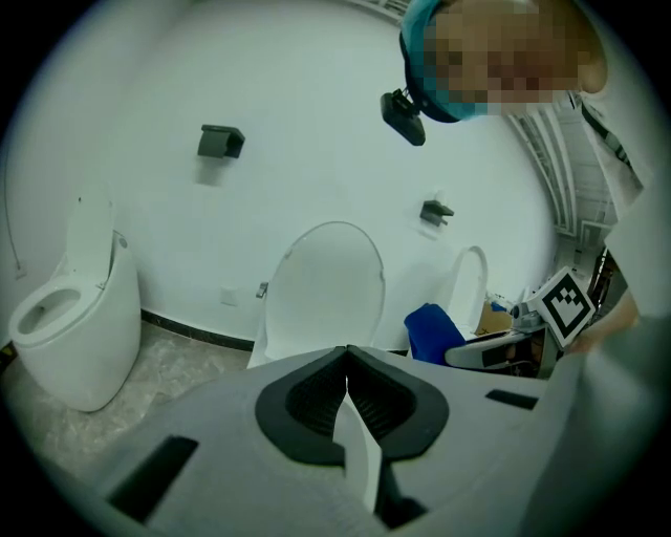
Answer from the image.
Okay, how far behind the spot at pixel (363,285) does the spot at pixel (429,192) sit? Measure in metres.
About 0.316 meters.

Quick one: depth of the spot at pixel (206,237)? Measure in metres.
About 0.593 meters.

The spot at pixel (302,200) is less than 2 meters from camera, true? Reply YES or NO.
YES.

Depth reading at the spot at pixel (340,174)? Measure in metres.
About 0.663 meters.

